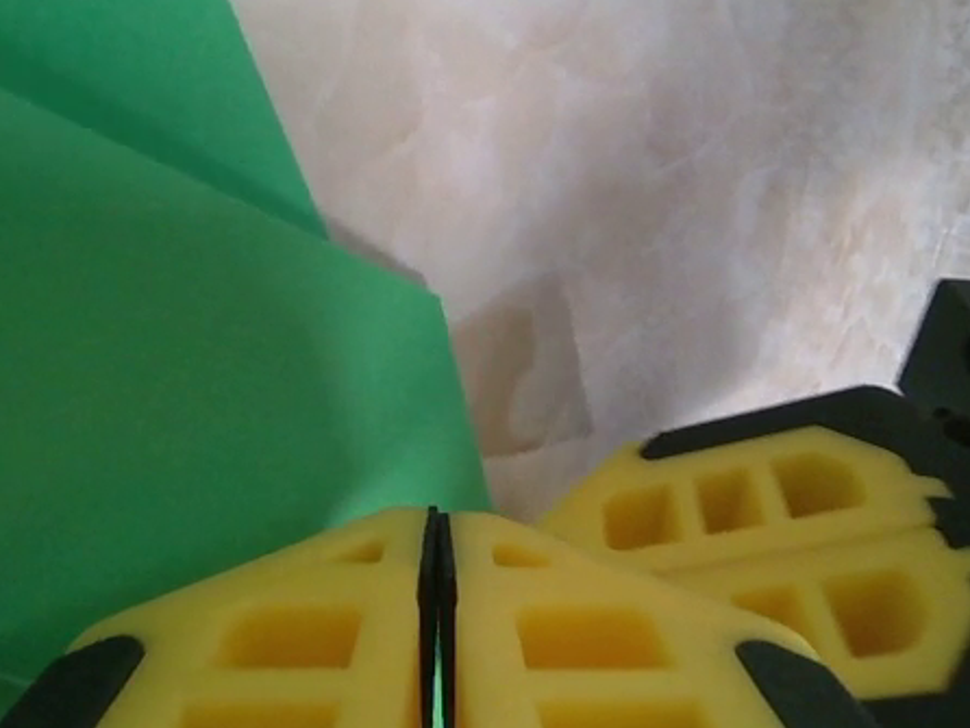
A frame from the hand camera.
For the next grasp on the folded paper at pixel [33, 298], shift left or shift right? left
